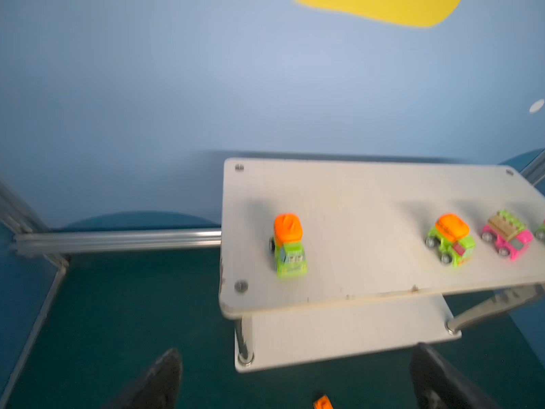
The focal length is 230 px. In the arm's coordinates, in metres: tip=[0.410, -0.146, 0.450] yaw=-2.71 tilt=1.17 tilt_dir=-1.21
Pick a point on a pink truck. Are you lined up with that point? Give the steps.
Pink truck: at (506, 232)
Going straight down, the gripper lands at: (270, 389)
Gap right in the image ≈ 0.263 m
Gap up in the image ≈ 0.142 m
Image right, in the arm's axes = (cos(yaw), sin(yaw)) = (cos(-2.71), sin(-2.71)) = (-0.908, -0.418)
Image up, in the arm's axes = (-sin(yaw), cos(yaw)) = (0.418, -0.908)
Move = gap right × image right + gap up × image up = 0.263 × (-0.908, -0.418) + 0.142 × (0.418, -0.908) = (-0.179, -0.239) m
Target = tip + move = (0.410, -0.146) + (-0.179, -0.239) = (0.231, -0.385) m
Length of the move = √((-0.179)² + (-0.239)²) = 0.299 m
Lined up (within 0.02 m)? 0.299 ≥ 0.02, so no
